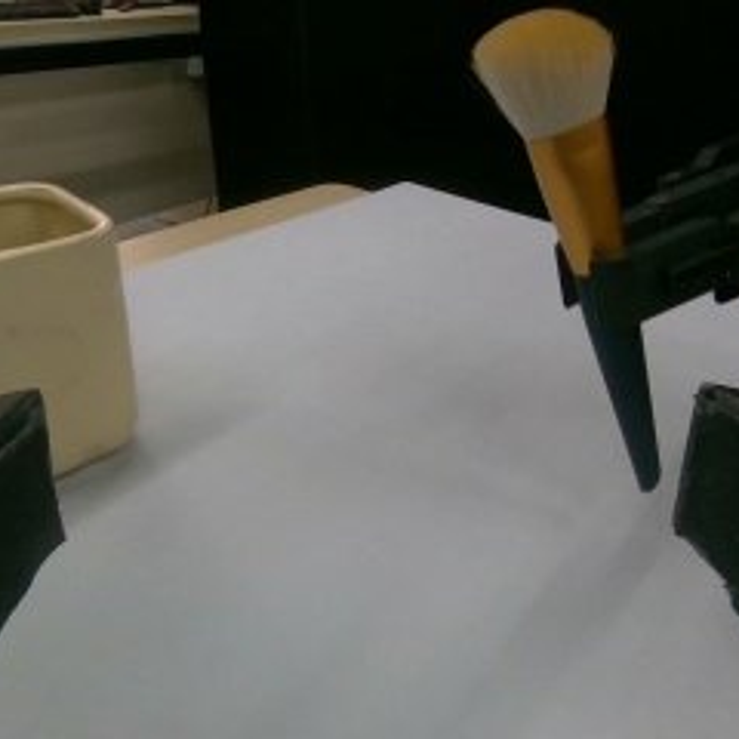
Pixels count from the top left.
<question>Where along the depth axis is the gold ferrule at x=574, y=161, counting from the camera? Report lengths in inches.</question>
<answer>7.5 in.</answer>
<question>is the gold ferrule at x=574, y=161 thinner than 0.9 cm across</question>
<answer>No.</answer>
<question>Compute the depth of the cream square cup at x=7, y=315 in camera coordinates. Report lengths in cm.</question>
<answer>24.2 cm.</answer>
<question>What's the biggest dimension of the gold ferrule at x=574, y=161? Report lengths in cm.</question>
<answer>3.8 cm.</answer>
